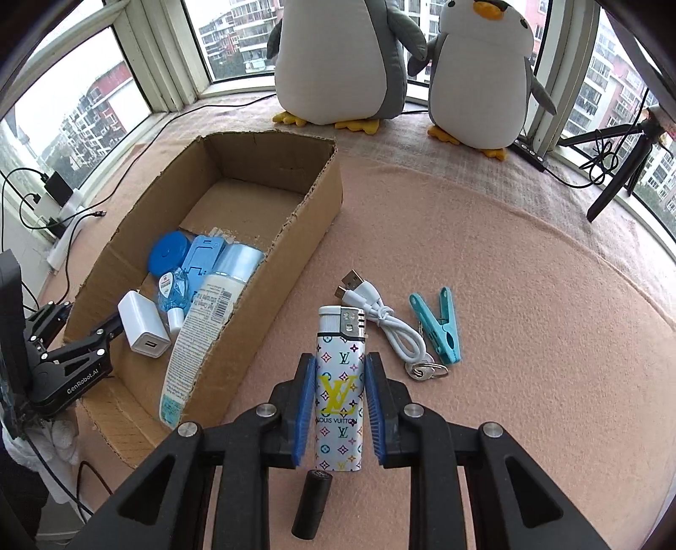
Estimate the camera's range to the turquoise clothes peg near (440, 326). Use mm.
About 154 mm
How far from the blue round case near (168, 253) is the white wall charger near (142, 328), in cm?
About 8.4 cm
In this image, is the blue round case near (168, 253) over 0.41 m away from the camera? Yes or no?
No
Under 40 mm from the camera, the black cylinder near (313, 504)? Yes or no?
No
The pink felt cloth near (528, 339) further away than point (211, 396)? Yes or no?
Yes
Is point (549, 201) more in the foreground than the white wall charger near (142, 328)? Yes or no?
No
